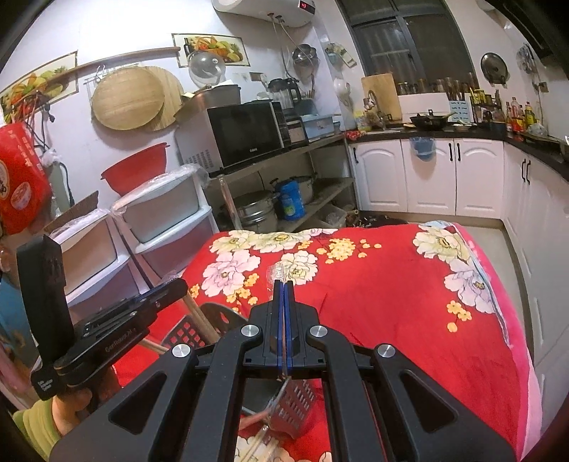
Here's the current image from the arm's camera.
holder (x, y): <299, 402>
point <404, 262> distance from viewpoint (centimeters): 39
